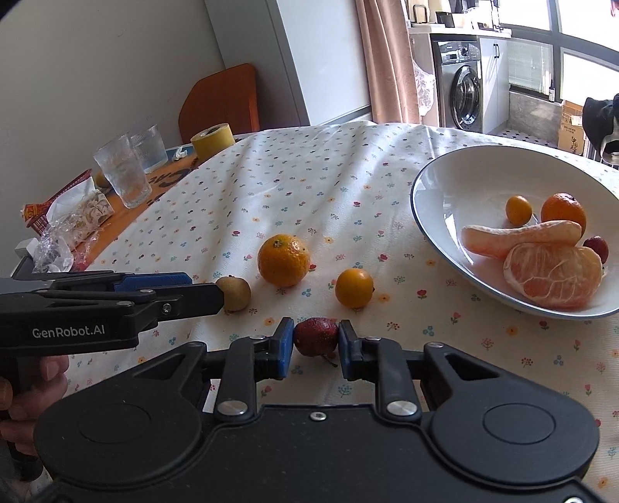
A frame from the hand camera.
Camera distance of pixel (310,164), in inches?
14.3 inches
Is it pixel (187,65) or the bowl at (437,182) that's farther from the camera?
pixel (187,65)
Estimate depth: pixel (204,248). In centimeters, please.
27.6 centimeters
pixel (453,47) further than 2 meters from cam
no
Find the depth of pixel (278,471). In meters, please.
0.039 meters
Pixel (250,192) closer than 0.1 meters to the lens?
no
